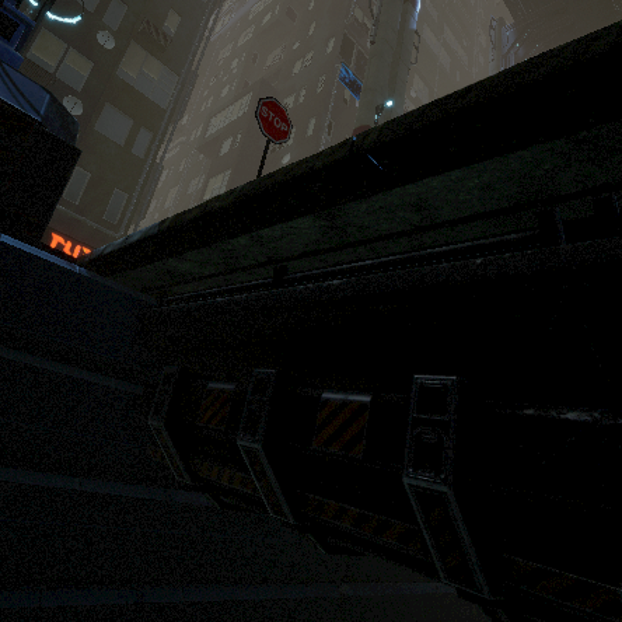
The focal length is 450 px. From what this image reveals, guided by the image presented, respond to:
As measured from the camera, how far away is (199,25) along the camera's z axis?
19239 millimetres

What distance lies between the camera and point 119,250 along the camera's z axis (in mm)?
4143

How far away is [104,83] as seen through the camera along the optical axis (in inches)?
565

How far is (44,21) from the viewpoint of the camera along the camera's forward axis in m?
13.0

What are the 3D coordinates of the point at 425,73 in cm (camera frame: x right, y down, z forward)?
(979, -2069, 3788)

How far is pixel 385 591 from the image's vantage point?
7519mm

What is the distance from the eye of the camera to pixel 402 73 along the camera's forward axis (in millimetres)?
18264

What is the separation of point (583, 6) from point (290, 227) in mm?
32882

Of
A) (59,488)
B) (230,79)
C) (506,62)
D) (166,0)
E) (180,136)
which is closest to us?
(59,488)

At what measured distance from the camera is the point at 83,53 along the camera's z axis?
1387 centimetres

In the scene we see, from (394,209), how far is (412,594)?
24.8 feet

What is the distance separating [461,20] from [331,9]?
2178 cm

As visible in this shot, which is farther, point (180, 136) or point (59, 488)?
point (180, 136)

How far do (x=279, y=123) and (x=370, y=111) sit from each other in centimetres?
1327

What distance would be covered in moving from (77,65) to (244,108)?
1360cm

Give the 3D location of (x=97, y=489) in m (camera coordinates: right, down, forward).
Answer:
(-2.07, 1.69, 4.34)

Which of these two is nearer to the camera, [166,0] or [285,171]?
[285,171]

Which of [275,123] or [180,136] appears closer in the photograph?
[275,123]

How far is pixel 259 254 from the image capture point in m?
3.65

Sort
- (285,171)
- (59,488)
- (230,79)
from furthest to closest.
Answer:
1. (230,79)
2. (59,488)
3. (285,171)

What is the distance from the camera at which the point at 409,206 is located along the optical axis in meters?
2.60

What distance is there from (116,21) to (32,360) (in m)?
16.1

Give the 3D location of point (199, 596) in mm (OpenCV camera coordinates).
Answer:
(-1240, 3077, 5116)
